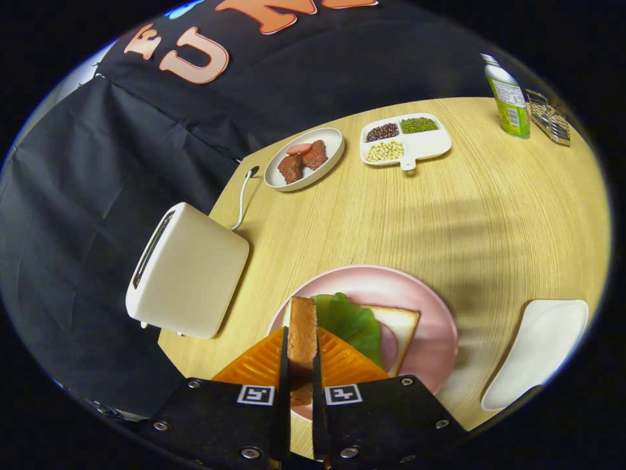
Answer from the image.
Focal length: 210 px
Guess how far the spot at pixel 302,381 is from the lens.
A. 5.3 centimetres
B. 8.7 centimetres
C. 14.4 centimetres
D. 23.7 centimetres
B.
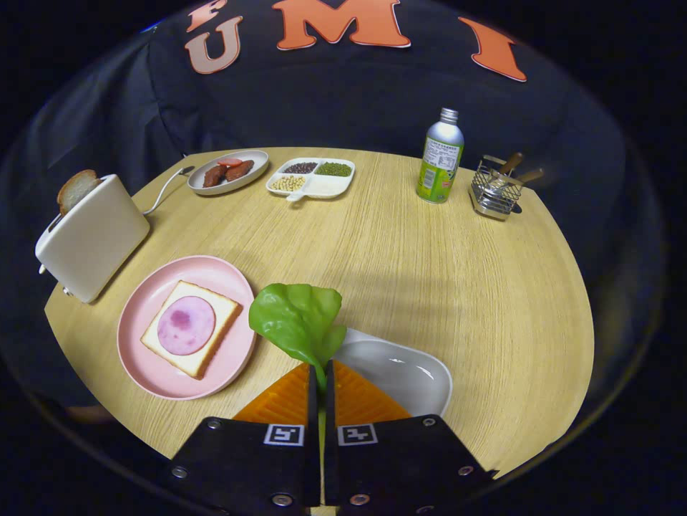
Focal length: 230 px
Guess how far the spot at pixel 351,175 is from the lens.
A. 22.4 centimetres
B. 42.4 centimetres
B.
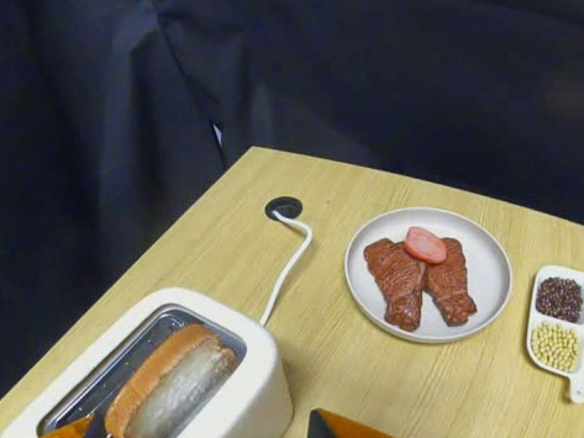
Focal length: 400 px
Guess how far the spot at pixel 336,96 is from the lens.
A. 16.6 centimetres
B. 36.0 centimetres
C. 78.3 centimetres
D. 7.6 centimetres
C.
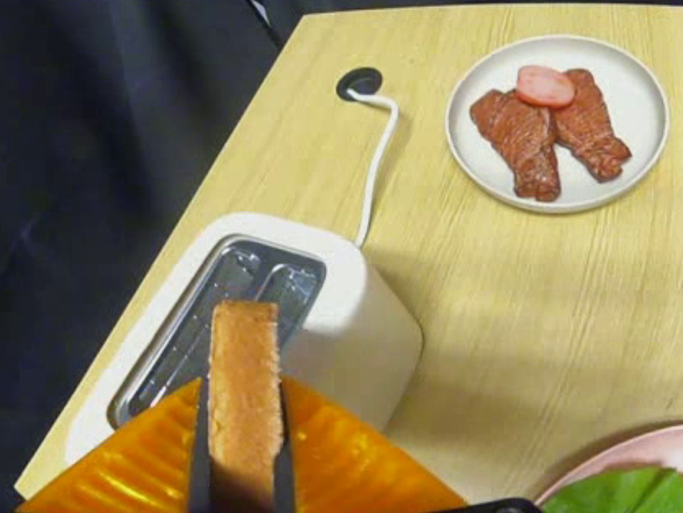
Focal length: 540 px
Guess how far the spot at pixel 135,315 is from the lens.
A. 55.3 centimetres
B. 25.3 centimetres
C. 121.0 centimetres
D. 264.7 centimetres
A.
